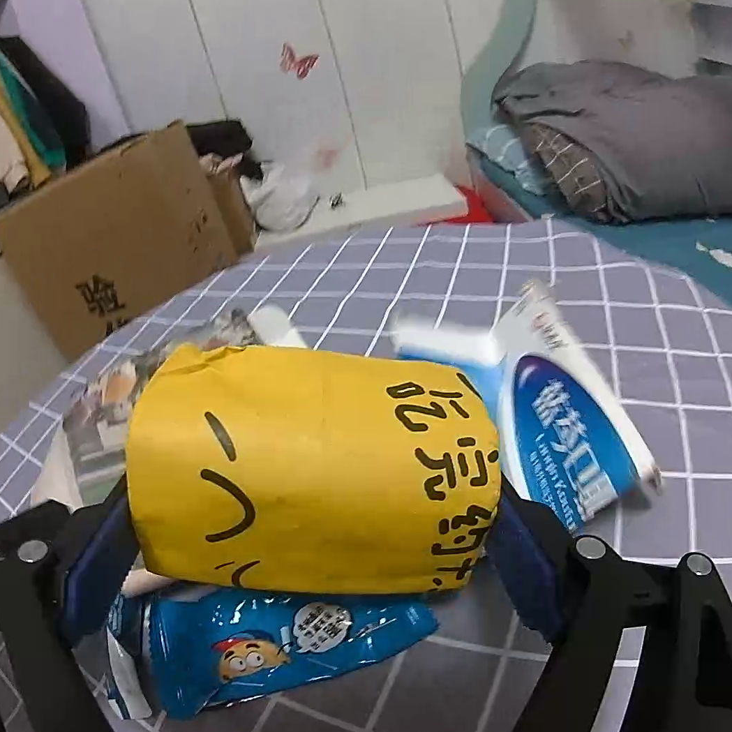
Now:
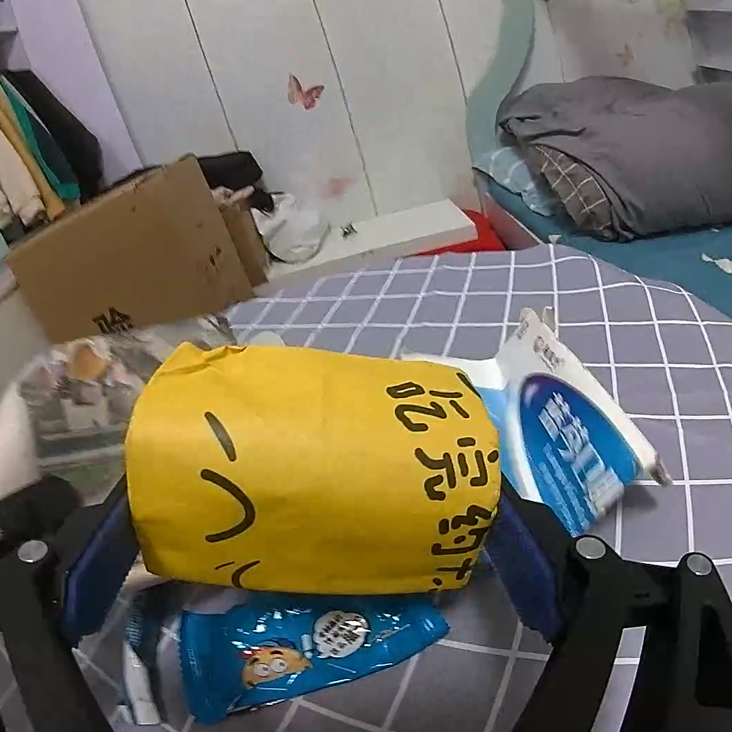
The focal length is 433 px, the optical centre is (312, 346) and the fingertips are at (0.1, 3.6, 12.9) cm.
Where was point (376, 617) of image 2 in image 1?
[362, 611]
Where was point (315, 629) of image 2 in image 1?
[294, 621]
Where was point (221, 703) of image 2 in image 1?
[196, 697]
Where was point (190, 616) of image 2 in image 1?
[161, 603]
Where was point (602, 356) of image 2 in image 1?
[602, 337]
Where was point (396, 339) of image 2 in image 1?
[384, 311]
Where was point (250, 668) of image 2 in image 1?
[225, 662]
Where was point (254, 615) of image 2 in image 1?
[231, 605]
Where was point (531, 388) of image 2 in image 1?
[526, 369]
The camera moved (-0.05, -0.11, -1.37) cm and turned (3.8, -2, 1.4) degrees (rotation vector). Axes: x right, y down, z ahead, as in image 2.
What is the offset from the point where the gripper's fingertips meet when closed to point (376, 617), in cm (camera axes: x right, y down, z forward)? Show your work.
Same point in image 1: (362, 611)
Lens distortion: too large to triangulate
Estimated depth ≈ 13.2 cm
Right of the camera ≈ 2.3 cm
Down from the camera ≈ 9.8 cm
From the fingertips = (right, down, depth) - fingertips = (2.3, 9.8, 13.2) - (0.1, 3.6, 12.9) = (2.2, 6.2, 0.3) cm
Is that point where the fingertips would close? no
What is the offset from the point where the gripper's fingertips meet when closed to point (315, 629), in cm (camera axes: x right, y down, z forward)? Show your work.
Same point in image 1: (294, 621)
Lens distortion: too large to triangulate
Estimated depth ≈ 13.4 cm
Right of the camera ≈ 0.1 cm
Down from the camera ≈ 10.4 cm
From the fingertips = (right, down, depth) - fingertips = (0.1, 10.4, 13.4) - (0.1, 3.6, 12.9) = (0.0, 6.8, 0.5) cm
Is that point where the fingertips would close? no
